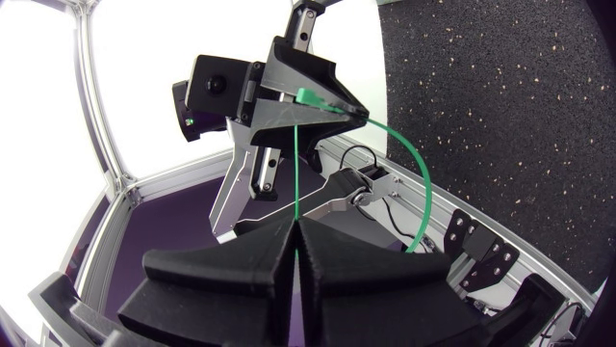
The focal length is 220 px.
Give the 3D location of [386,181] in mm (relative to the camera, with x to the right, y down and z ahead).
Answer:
(196, 43, 464)

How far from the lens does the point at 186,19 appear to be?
1.693ft

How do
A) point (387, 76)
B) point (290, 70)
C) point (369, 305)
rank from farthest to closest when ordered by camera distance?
point (387, 76) → point (290, 70) → point (369, 305)

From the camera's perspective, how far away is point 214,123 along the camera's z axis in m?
0.210

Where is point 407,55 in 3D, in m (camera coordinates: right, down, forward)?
(0.204, -0.201, 0.339)

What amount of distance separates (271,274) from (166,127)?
739 millimetres

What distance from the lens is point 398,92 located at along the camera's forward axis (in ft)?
1.307

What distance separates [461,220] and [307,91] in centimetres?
37.7

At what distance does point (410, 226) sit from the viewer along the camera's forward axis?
49.3 cm

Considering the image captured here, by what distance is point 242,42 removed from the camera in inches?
24.46

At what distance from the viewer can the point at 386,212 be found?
1.904 feet

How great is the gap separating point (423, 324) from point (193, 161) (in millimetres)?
767

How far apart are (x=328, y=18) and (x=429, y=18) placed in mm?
355

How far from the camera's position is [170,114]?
2.016 ft

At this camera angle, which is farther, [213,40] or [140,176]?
[140,176]

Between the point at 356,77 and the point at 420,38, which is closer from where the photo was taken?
the point at 420,38

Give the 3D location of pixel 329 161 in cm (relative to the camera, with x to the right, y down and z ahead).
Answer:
(11.7, -0.4, 83.2)

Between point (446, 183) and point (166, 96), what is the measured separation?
78.5 cm

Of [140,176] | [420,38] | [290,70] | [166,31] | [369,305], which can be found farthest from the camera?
[140,176]

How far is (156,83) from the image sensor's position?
0.557m

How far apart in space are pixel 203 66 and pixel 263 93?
5.2cm

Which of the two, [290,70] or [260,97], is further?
[260,97]

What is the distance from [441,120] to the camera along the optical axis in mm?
323
